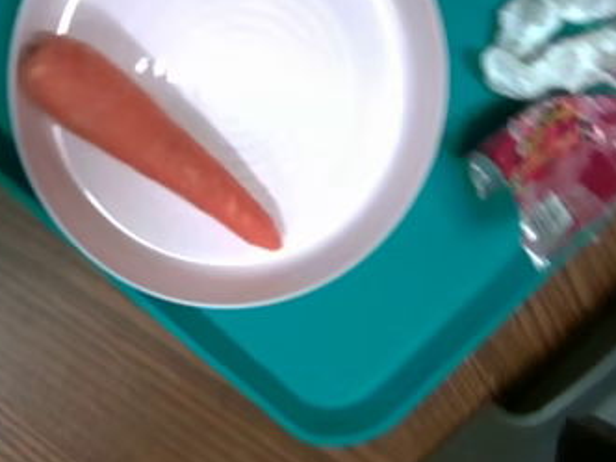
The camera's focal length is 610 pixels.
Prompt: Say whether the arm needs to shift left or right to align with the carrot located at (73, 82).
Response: left

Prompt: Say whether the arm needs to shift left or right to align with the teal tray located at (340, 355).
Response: right

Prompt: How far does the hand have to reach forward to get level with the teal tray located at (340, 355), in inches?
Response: 7.5 inches

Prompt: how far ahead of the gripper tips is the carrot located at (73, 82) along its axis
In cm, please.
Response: 14.4 centimetres

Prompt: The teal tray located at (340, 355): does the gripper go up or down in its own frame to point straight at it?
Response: down

